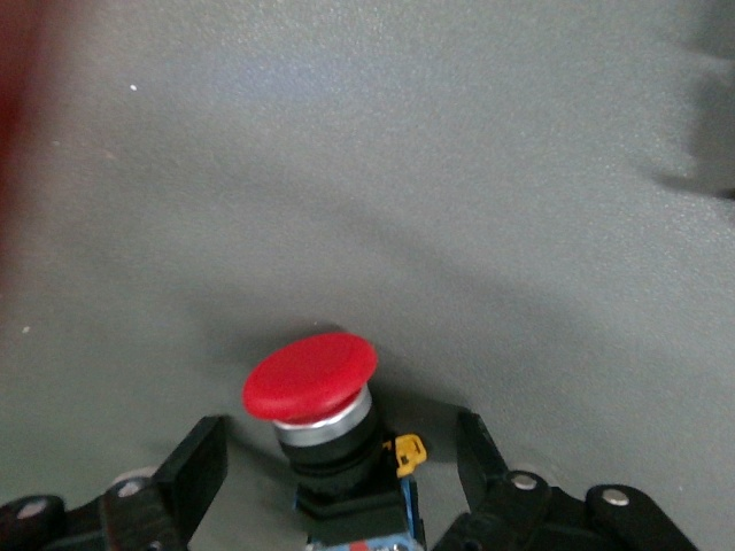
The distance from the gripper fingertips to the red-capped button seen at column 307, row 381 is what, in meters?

About 0.059 m straight-line.

